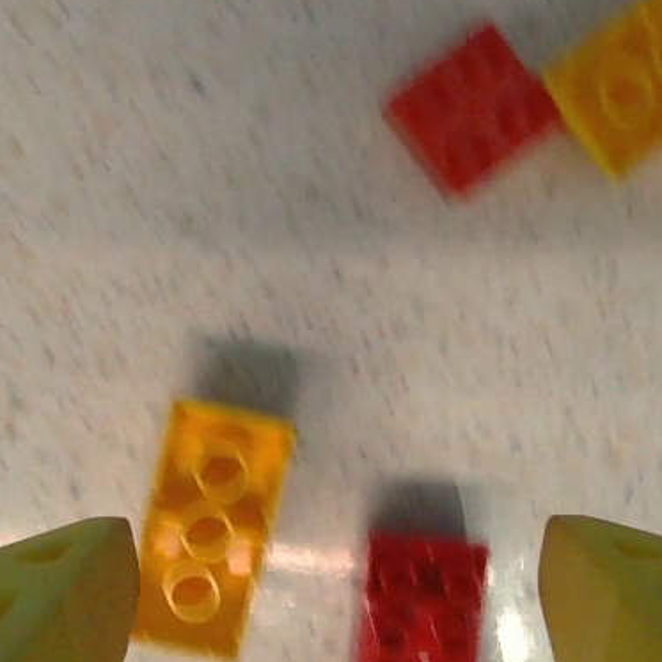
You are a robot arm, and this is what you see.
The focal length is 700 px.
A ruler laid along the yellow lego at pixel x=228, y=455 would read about 6 cm.
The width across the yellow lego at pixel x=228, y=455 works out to 3 cm.
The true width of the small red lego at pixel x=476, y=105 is 3 cm.
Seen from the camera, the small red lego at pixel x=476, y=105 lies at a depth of 17 cm.
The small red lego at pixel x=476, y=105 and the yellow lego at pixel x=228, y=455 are 11 cm apart.
